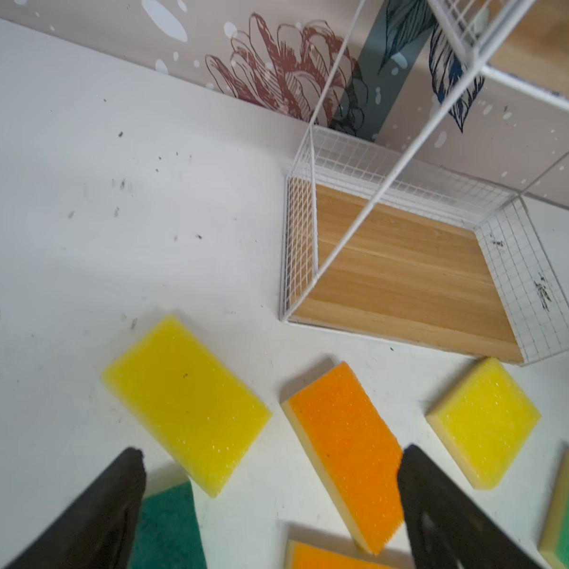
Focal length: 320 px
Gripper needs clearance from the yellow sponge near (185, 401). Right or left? Right
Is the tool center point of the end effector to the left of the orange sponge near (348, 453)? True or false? True
